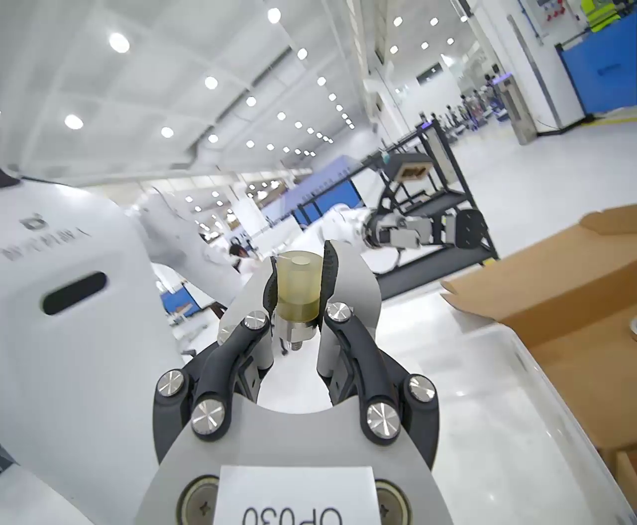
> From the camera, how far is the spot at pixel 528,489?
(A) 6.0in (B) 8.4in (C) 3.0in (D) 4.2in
(B)
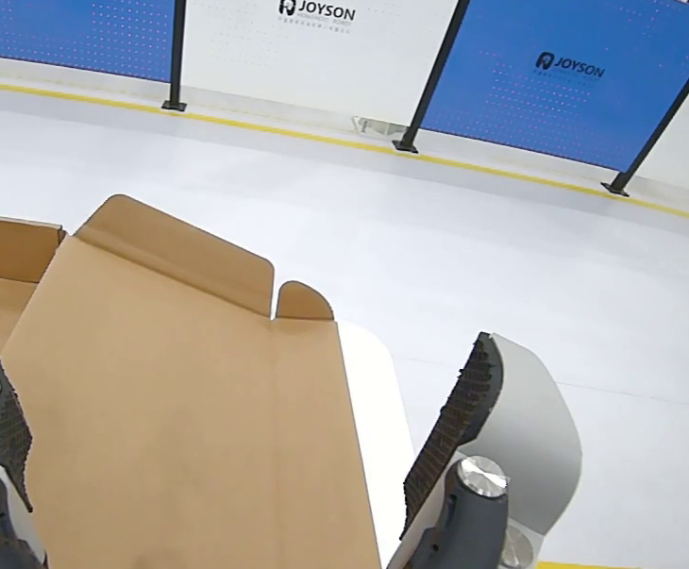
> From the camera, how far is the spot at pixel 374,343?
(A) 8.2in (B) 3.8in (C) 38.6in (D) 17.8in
(D)
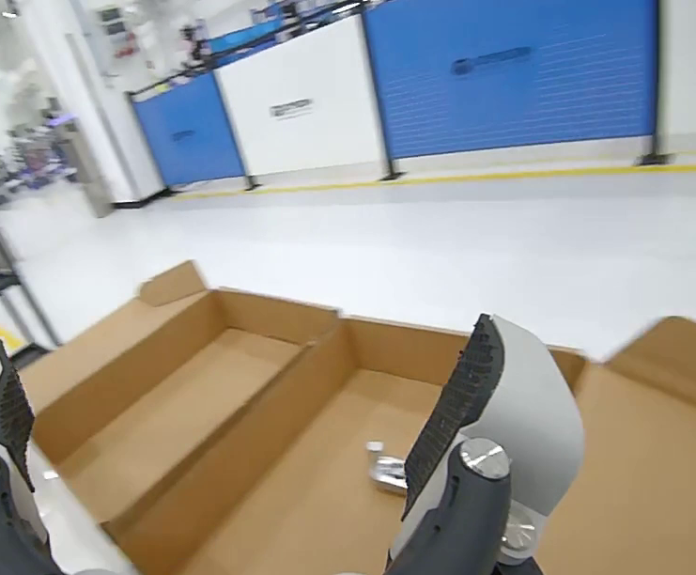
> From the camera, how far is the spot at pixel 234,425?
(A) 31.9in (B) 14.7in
(B)
